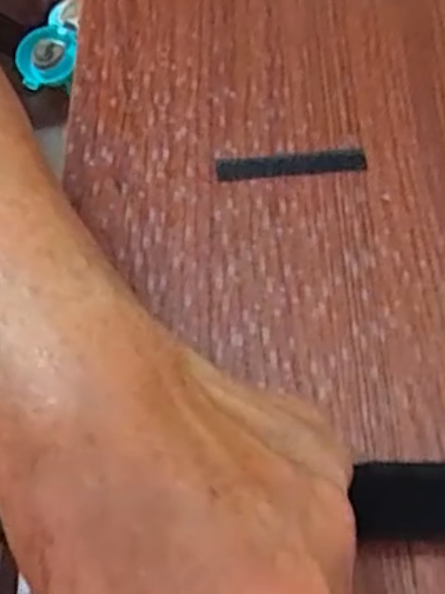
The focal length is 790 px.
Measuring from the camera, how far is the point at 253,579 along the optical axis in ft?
0.512

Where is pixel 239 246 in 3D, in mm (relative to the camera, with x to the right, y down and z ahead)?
(6, -18, 276)

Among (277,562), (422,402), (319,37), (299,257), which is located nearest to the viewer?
(277,562)

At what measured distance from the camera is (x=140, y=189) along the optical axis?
284 mm

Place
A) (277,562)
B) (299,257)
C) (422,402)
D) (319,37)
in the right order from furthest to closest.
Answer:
(319,37), (299,257), (422,402), (277,562)

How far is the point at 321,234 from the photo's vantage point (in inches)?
10.83

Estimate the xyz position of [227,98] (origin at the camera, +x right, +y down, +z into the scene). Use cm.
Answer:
(0.2, -7.8, 30.6)

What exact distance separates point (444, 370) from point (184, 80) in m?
0.152

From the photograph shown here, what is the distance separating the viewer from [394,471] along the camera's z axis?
21.8 cm

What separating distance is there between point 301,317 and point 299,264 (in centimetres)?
1.9

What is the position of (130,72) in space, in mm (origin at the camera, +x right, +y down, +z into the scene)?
(-37, -90, 313)

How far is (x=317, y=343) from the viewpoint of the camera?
0.259 meters

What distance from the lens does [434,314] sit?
262 mm

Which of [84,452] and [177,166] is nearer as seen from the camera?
[84,452]

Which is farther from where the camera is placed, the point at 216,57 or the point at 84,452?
the point at 216,57

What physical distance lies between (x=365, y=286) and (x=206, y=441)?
0.117 metres

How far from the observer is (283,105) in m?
0.300

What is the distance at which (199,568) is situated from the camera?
15.7cm

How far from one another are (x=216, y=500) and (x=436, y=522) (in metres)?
0.088

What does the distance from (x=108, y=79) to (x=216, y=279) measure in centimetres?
9.7

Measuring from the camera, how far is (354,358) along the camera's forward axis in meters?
0.256
